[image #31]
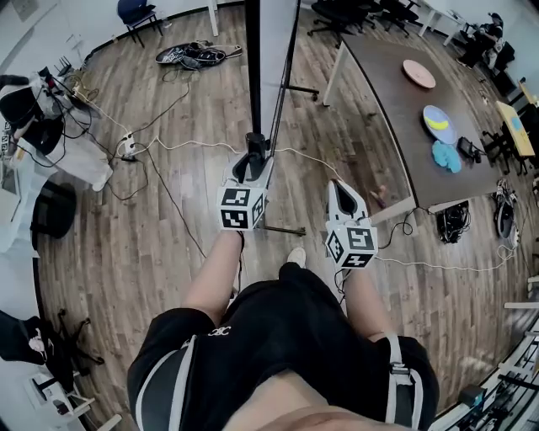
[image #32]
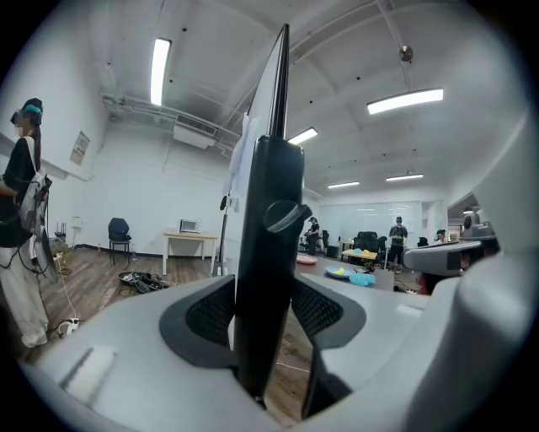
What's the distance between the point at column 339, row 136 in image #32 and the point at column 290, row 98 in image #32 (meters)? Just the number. 1.82
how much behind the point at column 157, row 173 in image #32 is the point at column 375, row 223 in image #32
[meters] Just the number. 1.82
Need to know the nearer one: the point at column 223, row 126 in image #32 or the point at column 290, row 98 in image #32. point at column 290, row 98 in image #32
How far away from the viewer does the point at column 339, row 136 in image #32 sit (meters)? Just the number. 2.98
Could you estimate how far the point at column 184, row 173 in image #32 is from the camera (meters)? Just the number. 2.70
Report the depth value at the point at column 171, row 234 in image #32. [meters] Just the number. 1.76
